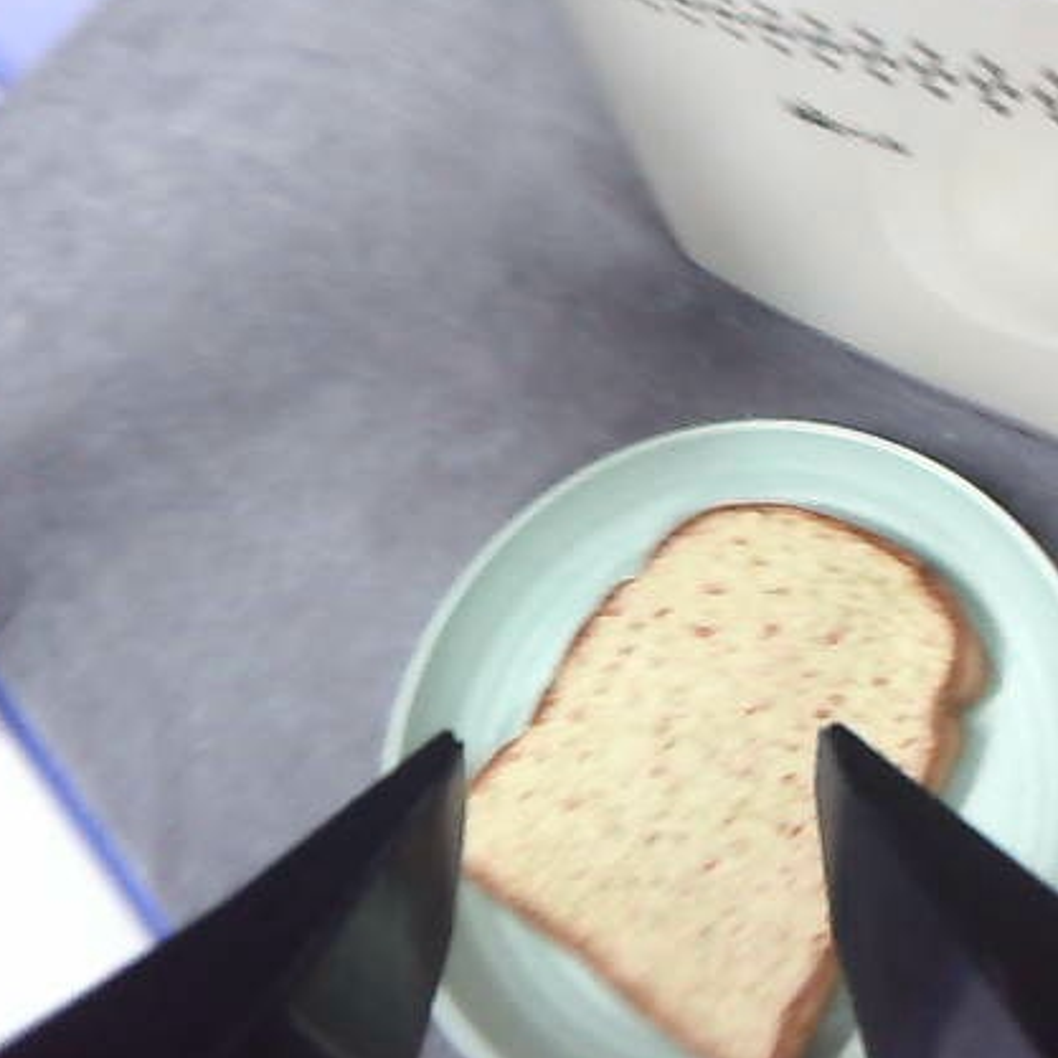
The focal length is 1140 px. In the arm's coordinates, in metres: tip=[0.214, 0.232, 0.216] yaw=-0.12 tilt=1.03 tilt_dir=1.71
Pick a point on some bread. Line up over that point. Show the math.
Bread: pixel (744, 726)
Spot straight below the gripper: (953, 1049)
Offset right in the picture ≈ -0.040 m
Offset up in the picture ≈ 0.079 m
Picture right, in the arm's axes = (cos(yaw), sin(yaw)) = (cos(-0.12), sin(-0.12)) = (0.993, -0.120)
Picture up, in the arm's axes = (-sin(yaw), cos(yaw)) = (0.120, 0.993)
Move = offset right * picture right + offset up * picture up = -0.040 * (0.993, -0.120) + 0.079 * (0.120, 0.993) = (-0.030, 0.083) m
New position = tip + move = (0.214, 0.232) + (-0.030, 0.083) = (0.184, 0.315) m
Length of the move = sqrt((-0.030)^2 + 0.083^2) = 0.088 m
Lined up to begin with (within 0.02 m)? 0.088 >= 0.02, so no
